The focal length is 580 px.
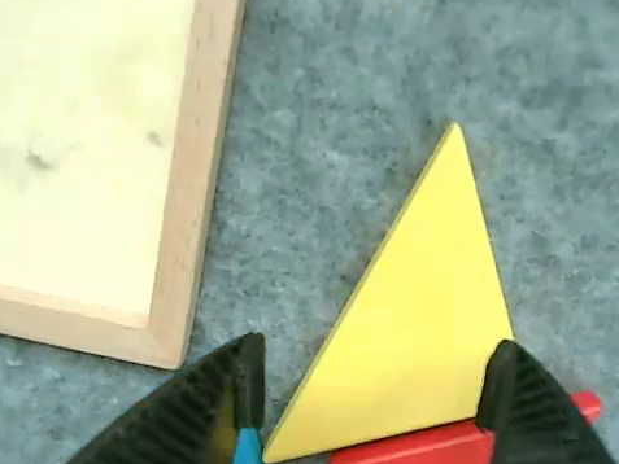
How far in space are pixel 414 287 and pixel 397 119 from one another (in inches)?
1.54

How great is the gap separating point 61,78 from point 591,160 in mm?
124

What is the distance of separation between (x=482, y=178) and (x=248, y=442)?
0.285ft

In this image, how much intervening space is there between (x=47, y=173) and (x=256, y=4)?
0.064 metres

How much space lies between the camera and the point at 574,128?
135mm

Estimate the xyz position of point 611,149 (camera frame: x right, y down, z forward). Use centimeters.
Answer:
(6.9, -1.9, 13.5)

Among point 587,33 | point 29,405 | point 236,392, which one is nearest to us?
point 236,392

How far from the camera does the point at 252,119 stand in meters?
0.139

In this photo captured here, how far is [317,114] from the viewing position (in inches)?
5.41

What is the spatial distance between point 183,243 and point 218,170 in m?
0.020

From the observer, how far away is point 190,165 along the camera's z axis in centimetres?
13.3

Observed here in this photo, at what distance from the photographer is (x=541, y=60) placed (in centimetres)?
13.2

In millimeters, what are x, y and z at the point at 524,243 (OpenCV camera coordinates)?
(51, 3, 141)

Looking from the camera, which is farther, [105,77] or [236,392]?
[105,77]

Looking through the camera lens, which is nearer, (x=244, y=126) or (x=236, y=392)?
(x=236, y=392)

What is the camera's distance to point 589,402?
0.142 metres

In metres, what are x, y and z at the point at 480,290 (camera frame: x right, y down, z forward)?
(0.040, 0.014, 0.137)

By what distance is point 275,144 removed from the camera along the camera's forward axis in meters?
0.140

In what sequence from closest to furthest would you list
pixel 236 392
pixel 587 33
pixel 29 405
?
pixel 236 392, pixel 587 33, pixel 29 405

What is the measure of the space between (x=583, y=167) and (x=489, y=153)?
22mm

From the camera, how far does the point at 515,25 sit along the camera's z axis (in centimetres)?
13.1

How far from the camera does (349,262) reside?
0.144m
